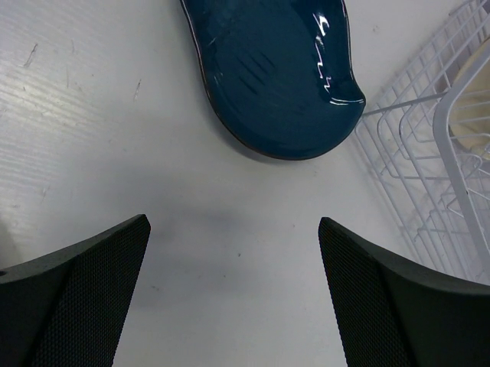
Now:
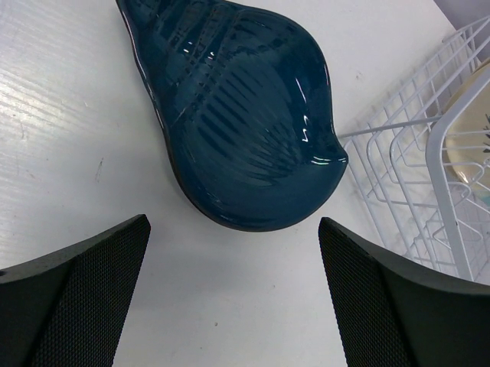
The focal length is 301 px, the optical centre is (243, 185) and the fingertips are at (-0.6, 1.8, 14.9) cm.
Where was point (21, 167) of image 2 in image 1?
[71, 79]
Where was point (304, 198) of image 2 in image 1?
[322, 134]
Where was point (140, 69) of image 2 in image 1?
out of view
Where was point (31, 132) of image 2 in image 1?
[80, 47]
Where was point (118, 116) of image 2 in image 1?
[155, 42]
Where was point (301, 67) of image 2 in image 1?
[319, 6]
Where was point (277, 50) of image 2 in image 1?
out of view
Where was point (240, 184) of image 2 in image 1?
[263, 113]
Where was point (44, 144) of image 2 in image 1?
[91, 59]
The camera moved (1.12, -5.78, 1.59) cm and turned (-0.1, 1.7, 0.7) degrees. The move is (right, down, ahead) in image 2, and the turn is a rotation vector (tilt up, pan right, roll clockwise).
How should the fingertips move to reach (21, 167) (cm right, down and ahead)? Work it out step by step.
Match in image 1: (71, 79)
Lens distortion: small
With the camera's turn undone = (71, 79) rotated by (0.1, -1.7, -0.7) degrees = (58, 79)
Parallax in y = 79 - 167 = -88 px
Pixels from centre = 79 - 185 = -106 px
Depth = (focal length × move down - pixels from centre × move ahead) / parallax = (301 × (-5.78) - (-106) × 1.59) / (-88) = (-1739.78 - (-168.54)) / (-88) = -1571.24 / (-88) = 17.9 cm
Right of the camera ≈ -13.4 cm
Down from the camera ≈ -1.1 cm
From the fingertips = (right, down, depth) - fingertips = (-13.4, -1.1, 17.9) - (-0.6, 1.8, 14.9) = (-12.8, -2.9, 3.0) cm
Would closing now pinch that exact spot? no
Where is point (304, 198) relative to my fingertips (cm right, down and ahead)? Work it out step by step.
Match in image 1: (322, 134)
Lens distortion: small
With the camera's turn undone = (322, 134) rotated by (0.1, -1.7, -0.7) degrees = (312, 133)
Parallax in y = 133 - 198 = -65 px
Pixels from centre = 133 - 185 = -52 px
Depth = (focal length × move down - pixels from centre × move ahead) / parallax = (301 × (-5.78) - (-52) × 1.59) / (-65) = (-1739.78 - (-82.68)) / (-65) = -1657.1 / (-65) = 25.5 cm
Right of the camera = (x - centre x) × depth / focal length = (304 - 243) × 25.5 / 301 = 5.2 cm
Down from the camera = (y - centre y) × depth / focal length = (198 - 185) × 25.5 / 301 = 1.1 cm
From the fingertips = (right, down, depth) - fingertips = (5.2, 1.1, 25.5) - (-0.6, 1.8, 14.9) = (5.8, -0.7, 10.6) cm
Would closing now pinch that exact spot? no
